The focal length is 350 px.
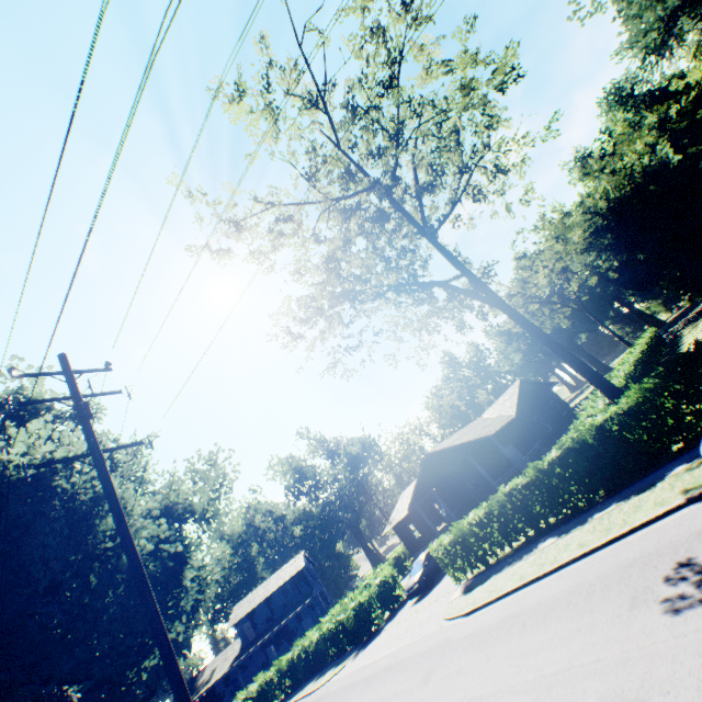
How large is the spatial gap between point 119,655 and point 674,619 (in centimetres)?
2509

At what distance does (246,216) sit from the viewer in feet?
58.5

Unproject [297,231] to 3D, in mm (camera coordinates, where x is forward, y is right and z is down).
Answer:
(18078, -2740, -6130)

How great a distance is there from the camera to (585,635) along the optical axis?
23.7ft

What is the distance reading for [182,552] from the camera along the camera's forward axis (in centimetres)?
2480

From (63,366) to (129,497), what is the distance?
11.5 meters

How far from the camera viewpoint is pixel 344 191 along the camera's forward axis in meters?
15.1

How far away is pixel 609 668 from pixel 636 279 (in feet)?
181

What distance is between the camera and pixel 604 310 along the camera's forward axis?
244ft

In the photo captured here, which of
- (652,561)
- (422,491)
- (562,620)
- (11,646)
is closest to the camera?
(652,561)

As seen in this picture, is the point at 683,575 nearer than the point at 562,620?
Yes

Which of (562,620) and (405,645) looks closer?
(562,620)

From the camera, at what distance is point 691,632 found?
542 centimetres

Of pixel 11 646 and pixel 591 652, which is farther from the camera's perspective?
pixel 11 646

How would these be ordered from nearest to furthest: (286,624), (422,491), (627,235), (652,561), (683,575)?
(683,575) → (652,561) → (422,491) → (627,235) → (286,624)

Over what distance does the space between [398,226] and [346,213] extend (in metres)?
3.15

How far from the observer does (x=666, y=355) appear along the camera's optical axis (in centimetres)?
3303

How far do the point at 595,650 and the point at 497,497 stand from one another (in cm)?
996

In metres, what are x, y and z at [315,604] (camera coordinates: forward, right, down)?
(40.69, -4.13, 29.43)

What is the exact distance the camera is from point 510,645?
358 inches

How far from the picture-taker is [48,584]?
52.7 ft

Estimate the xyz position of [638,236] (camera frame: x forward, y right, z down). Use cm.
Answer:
(3894, 3194, -1272)

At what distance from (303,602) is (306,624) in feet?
16.0
